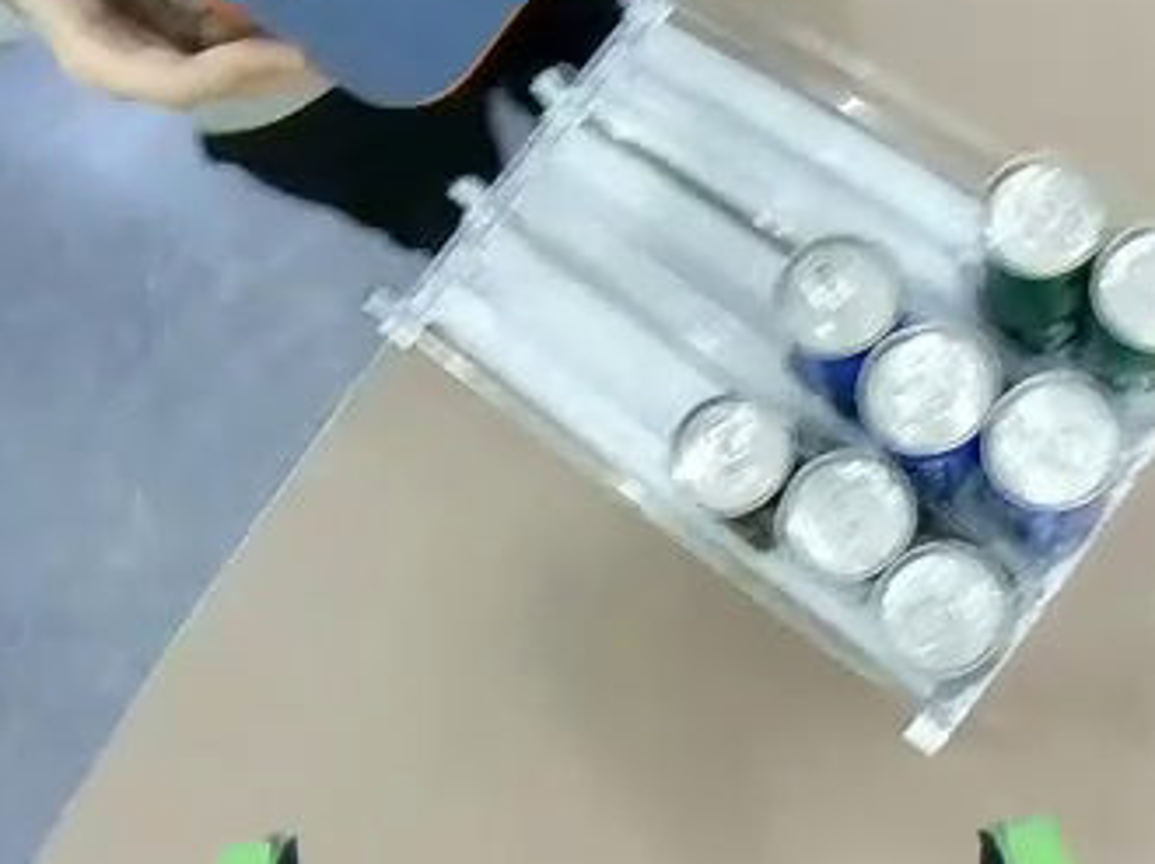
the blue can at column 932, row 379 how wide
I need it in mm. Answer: Just about 50 mm.
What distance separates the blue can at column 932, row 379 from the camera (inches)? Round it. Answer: I'd say 19 in.
